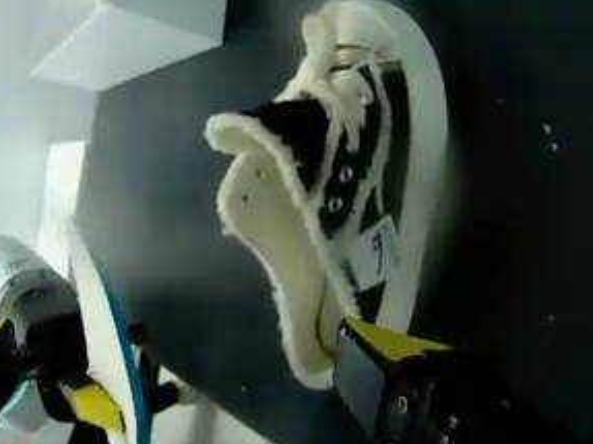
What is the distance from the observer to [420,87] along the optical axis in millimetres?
253

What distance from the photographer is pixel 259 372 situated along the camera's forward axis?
1.234ft

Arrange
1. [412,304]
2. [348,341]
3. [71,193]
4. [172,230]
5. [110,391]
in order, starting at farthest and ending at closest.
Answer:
[71,193] → [172,230] → [412,304] → [110,391] → [348,341]

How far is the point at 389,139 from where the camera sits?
249mm

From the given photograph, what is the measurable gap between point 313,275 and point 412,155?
10.1 cm

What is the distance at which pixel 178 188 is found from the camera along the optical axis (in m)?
0.49

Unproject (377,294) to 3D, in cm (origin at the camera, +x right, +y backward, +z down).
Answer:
(4.9, -25.5, 4.3)

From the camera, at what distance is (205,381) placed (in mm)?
428

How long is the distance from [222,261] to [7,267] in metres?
0.23

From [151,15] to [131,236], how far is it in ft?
1.01

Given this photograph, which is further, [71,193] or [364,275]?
[71,193]

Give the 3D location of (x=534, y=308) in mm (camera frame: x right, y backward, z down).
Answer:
(142, -226, 52)

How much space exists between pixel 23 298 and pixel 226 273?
19.6cm

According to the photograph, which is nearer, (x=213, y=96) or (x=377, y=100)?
(x=377, y=100)

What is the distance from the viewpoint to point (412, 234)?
0.847 feet

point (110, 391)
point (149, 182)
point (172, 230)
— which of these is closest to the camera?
point (110, 391)

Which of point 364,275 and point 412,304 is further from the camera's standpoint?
point 412,304

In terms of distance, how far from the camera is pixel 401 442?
8.1 centimetres

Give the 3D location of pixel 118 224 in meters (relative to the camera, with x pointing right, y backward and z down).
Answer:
(-0.258, -0.603, 0.005)

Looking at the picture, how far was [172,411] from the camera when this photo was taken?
173.5 centimetres

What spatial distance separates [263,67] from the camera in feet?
1.33

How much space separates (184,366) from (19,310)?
0.645ft

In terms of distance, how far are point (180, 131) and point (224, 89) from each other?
9.0 centimetres
